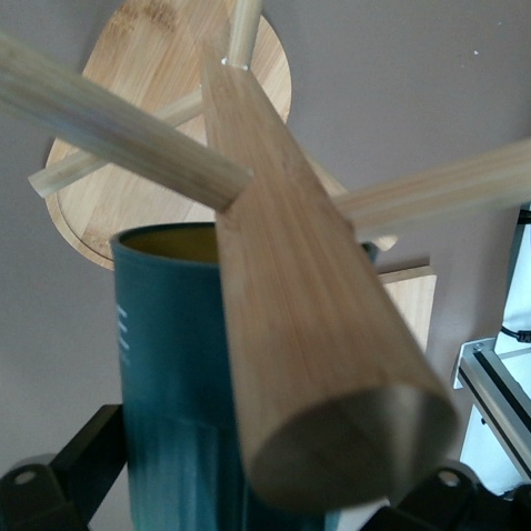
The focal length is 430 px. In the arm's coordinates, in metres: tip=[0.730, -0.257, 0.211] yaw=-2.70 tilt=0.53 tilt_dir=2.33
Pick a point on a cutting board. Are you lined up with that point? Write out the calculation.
Cutting board: pixel (144, 59)
Going straight down, the gripper lands at: (213, 200)
Error right in the picture ≈ -0.033 m
Error up in the picture ≈ 0.104 m
Picture right, in the arm's axes = (cos(yaw), sin(yaw)) = (cos(-2.70), sin(-2.70)) = (-0.904, -0.427)
Picture up, in the arm's axes = (-sin(yaw), cos(yaw)) = (0.427, -0.904)
Move = error right × picture right + error up × picture up = -0.033 × (-0.904, -0.427) + 0.104 × (0.427, -0.904) = (0.074, -0.080) m
Goal = tip + move = (0.730, -0.257) + (0.074, -0.080) = (0.804, -0.337) m
Distance to move = √(0.074² + (-0.080)²) = 0.109 m
Lined up (within 0.02 m)? 0.109 ≥ 0.02, so no
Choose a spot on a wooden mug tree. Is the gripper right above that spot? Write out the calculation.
Wooden mug tree: pixel (347, 414)
Going straight down, the gripper lands at: (213, 200)
Error right in the picture ≈ 0.005 m
Error up in the picture ≈ 0.107 m, ignoring height (the point only appears below the landing spot because of the viewpoint)
Picture right, in the arm's axes = (cos(yaw), sin(yaw)) = (cos(-2.70), sin(-2.70)) = (-0.904, -0.427)
Picture up, in the arm's axes = (-sin(yaw), cos(yaw)) = (0.427, -0.904)
Move = error right × picture right + error up × picture up = 0.005 × (-0.904, -0.427) + 0.107 × (0.427, -0.904) = (0.041, -0.099) m
Goal = tip + move = (0.730, -0.257) + (0.041, -0.099) = (0.771, -0.356) m
Distance to move = √(0.041² + (-0.099)²) = 0.107 m
Lined up (within 0.02 m)? 0.107 ≥ 0.02, so no
